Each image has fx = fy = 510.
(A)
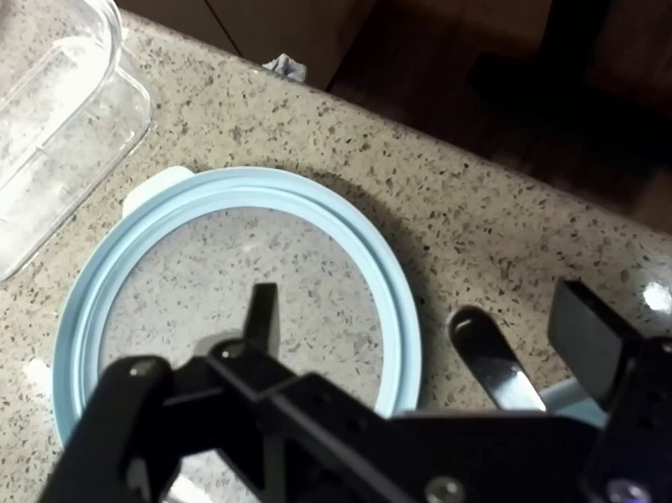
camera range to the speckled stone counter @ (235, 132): 29 centimeters
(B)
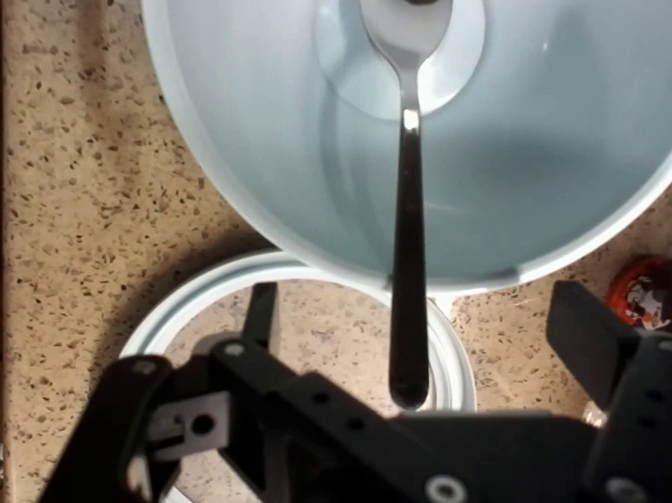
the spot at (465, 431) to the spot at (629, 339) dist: 6 centimeters
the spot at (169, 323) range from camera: 24 centimeters
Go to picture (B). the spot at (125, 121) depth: 22 centimeters
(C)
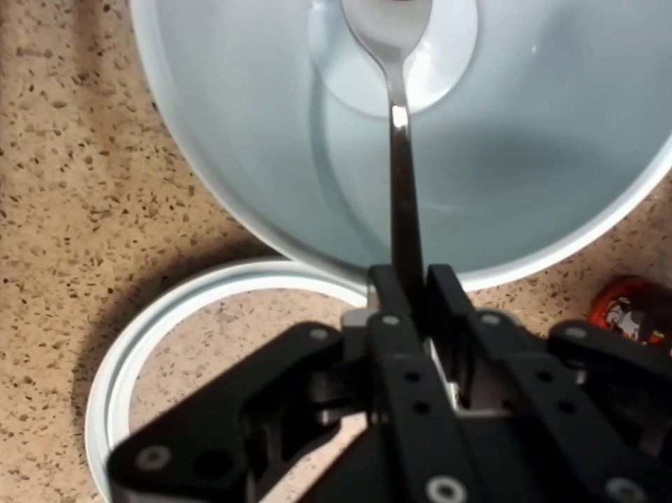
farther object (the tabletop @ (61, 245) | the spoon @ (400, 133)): The tabletop
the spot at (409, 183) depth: 18 centimeters
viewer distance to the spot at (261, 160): 18 centimeters
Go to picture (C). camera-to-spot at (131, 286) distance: 25 centimeters
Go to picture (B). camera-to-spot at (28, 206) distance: 23 centimeters
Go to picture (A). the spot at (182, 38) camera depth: 32 centimeters
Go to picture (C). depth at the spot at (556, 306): 28 centimeters
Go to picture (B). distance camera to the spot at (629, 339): 13 centimeters
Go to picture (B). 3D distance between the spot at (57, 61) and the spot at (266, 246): 12 centimeters
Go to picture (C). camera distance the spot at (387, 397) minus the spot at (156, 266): -15 centimeters
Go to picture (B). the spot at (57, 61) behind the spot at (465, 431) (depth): 12 centimeters
